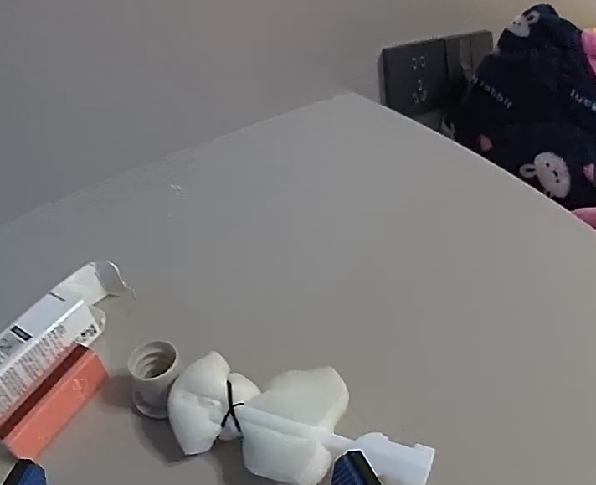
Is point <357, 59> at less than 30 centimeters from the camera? no
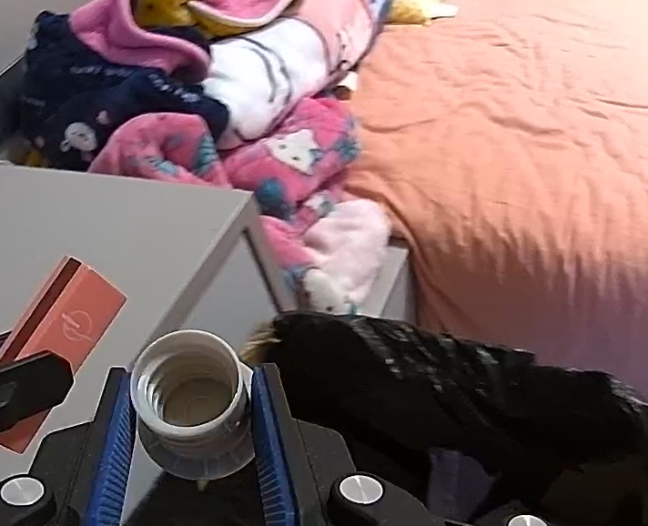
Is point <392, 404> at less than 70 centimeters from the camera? yes
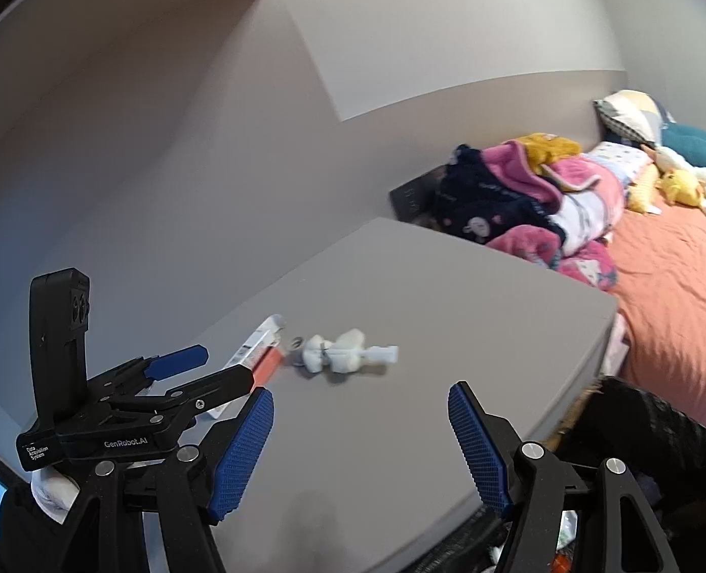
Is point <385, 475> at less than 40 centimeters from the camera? yes
